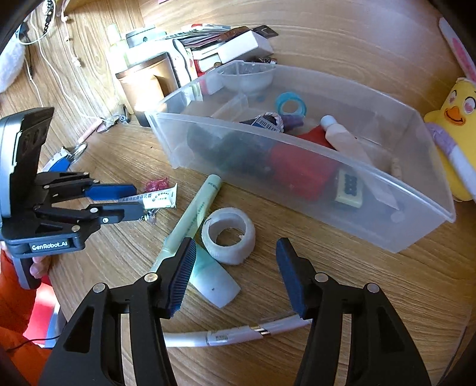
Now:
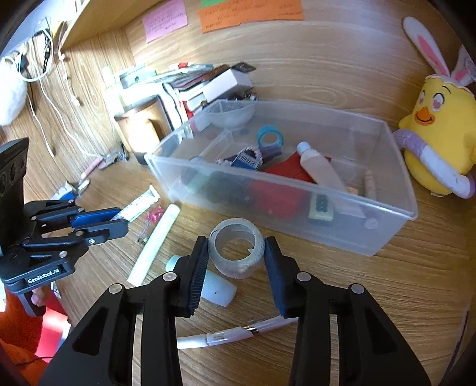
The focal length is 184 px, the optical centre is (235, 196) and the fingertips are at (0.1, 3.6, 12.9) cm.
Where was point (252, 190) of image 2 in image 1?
[273, 158]
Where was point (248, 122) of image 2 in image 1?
[266, 88]
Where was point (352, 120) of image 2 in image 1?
[380, 102]
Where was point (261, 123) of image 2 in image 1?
[280, 91]
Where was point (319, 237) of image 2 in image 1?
[344, 225]
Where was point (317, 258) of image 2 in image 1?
[339, 249]
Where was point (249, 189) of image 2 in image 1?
[269, 157]
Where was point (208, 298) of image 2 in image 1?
[205, 295]
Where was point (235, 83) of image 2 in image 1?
[255, 46]
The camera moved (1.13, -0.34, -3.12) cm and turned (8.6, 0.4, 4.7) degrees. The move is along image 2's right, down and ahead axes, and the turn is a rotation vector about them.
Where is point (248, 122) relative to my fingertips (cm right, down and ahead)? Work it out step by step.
Match in image 1: (266, 88)
Lens distortion: too large to triangulate
Estimated depth ≈ 27.1 cm
Right of the camera ≈ 2.1 cm
Down from the camera ≈ -11.6 cm
Offset = (right, down, depth) - fingertips = (2.1, -11.6, 27.1) - (0.1, 3.6, 12.9) = (2.0, -15.2, 14.2) cm
Between the fingers? no
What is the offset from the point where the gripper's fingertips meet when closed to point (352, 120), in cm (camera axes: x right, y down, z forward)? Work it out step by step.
Match in image 1: (380, 102)
Lens distortion: too large to triangulate
Estimated depth ≈ 18.7 cm
Right of the camera ≈ 15.2 cm
Down from the camera ≈ -9.9 cm
Offset = (right, down, depth) - fingertips = (15.2, -9.9, 18.7) - (0.1, 3.6, 12.9) = (15.1, -13.5, 5.8) cm
Between the fingers? no
